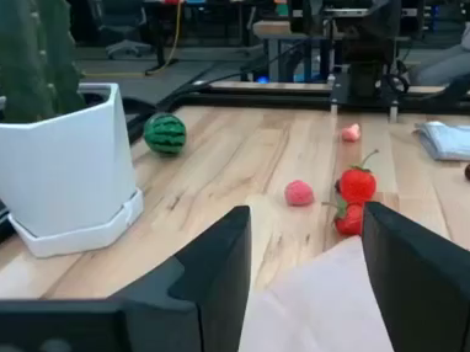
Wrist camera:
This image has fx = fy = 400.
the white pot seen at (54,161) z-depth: 34 centimetres.
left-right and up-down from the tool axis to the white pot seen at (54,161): Left 20 centimetres, down 7 centimetres.
